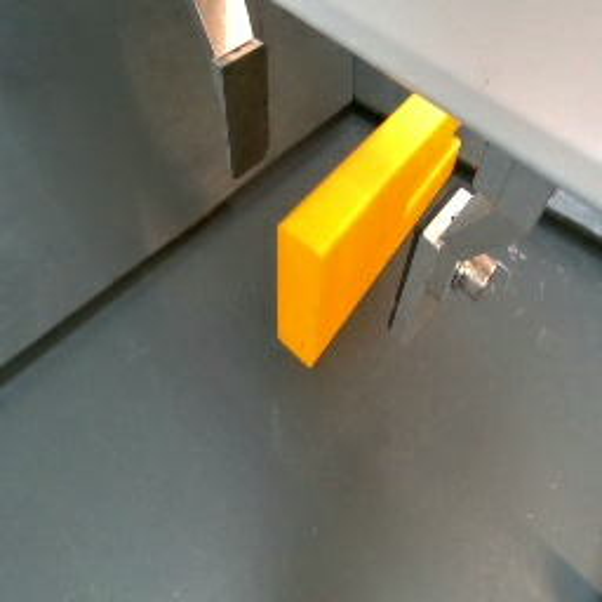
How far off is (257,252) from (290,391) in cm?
6.7

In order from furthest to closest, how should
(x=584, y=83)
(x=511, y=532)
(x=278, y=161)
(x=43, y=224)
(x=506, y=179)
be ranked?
(x=278, y=161) → (x=43, y=224) → (x=511, y=532) → (x=506, y=179) → (x=584, y=83)

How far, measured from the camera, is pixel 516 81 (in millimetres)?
58

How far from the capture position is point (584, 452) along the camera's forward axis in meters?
0.150

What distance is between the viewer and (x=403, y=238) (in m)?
0.205

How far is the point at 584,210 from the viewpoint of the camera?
203 millimetres

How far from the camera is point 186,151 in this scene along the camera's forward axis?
19.7 centimetres

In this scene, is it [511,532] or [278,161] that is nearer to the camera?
[511,532]

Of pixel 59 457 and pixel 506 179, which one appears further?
pixel 59 457

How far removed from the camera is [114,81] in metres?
0.176

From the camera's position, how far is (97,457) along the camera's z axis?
5.60 inches

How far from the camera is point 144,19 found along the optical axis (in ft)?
0.606

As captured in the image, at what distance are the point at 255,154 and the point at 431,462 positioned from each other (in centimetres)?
12.5

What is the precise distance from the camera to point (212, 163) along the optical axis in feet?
0.673

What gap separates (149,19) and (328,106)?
119 millimetres

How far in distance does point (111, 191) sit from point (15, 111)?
4.2 cm

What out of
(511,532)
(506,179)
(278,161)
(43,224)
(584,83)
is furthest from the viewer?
(278,161)

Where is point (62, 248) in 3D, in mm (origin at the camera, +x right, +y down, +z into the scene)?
(-104, -19, 163)

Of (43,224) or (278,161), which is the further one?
(278,161)

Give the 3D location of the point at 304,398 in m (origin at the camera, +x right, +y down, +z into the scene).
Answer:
(0.005, 0.031, 0.158)

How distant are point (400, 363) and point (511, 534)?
0.064m

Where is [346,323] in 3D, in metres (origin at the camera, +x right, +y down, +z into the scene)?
(0.026, 0.007, 0.179)

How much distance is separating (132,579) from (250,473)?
0.047 meters
